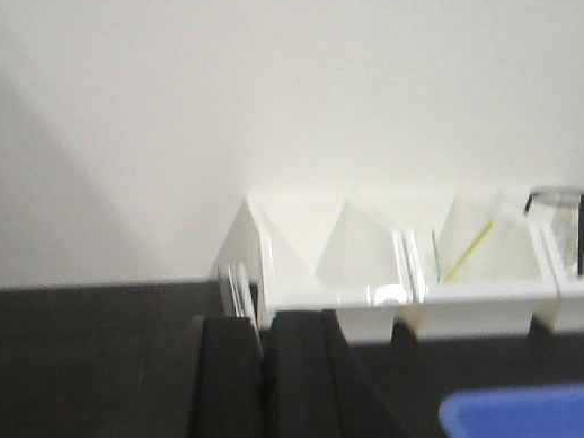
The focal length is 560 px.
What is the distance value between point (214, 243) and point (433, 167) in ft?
1.069

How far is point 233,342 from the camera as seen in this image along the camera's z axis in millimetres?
102

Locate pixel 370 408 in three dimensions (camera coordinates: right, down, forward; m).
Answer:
(0.012, 0.029, 0.086)

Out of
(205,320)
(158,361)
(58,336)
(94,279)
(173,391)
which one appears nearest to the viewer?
(173,391)

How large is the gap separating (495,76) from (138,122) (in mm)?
487

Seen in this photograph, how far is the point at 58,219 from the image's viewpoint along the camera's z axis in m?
0.719

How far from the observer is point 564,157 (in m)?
0.829

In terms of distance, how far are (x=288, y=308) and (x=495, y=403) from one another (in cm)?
19.7

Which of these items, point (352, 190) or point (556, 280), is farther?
point (352, 190)

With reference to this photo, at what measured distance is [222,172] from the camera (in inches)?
29.29

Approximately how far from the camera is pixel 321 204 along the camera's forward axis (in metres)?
0.770

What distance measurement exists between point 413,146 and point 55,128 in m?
0.477

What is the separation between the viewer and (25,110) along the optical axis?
2.232 ft

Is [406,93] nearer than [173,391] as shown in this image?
No

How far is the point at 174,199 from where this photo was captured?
740 millimetres

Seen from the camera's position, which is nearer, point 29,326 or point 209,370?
point 209,370

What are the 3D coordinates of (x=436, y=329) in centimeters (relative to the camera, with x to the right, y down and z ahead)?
(15.6, 11.9, 61.2)

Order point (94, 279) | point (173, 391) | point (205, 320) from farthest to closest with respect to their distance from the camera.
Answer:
point (94, 279), point (205, 320), point (173, 391)

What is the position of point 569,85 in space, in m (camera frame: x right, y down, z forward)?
(0.387, -0.187, 0.803)

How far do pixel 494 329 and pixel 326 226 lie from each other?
25.4cm

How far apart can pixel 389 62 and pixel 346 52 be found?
6.0 centimetres

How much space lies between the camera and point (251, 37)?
709 mm

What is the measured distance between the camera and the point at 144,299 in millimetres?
702
